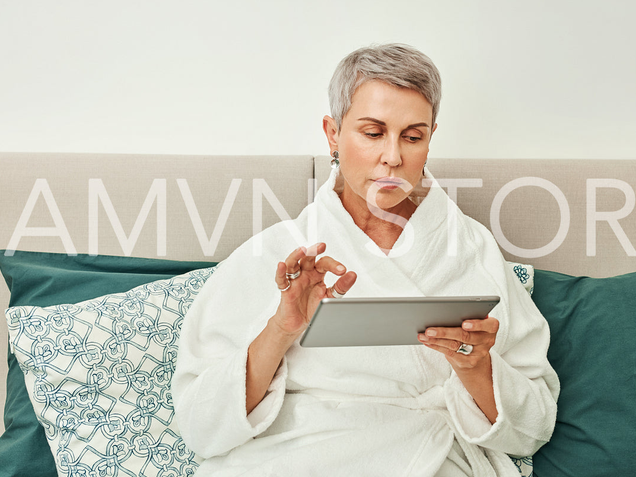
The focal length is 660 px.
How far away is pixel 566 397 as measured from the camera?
1476mm

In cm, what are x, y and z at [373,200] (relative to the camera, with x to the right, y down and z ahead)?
(12, -8, 142)

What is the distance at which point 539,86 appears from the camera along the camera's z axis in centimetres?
193

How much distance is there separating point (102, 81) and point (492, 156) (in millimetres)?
1176

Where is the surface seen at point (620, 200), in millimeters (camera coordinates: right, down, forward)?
(827, -103, 1739)

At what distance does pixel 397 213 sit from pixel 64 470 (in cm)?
90

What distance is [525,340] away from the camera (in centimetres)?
143

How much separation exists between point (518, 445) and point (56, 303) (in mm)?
1097

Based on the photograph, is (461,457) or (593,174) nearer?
(461,457)

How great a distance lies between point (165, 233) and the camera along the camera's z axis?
178 centimetres

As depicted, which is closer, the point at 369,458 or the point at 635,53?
the point at 369,458

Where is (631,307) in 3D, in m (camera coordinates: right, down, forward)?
(0.73, 0.16, 1.49)

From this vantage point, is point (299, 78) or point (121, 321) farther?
point (299, 78)

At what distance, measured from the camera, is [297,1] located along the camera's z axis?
6.39 feet

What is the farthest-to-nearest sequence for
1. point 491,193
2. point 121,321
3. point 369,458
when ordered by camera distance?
point 491,193 > point 121,321 > point 369,458

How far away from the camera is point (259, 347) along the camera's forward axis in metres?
1.27

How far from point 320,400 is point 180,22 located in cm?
122

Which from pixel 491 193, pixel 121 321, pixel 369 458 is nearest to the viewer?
pixel 369 458

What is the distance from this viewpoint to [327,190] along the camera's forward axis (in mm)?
1503

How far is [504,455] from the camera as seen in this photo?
1402mm

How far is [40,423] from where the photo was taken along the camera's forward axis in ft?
5.04

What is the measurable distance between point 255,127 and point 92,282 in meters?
0.66

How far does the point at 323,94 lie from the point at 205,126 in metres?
0.36
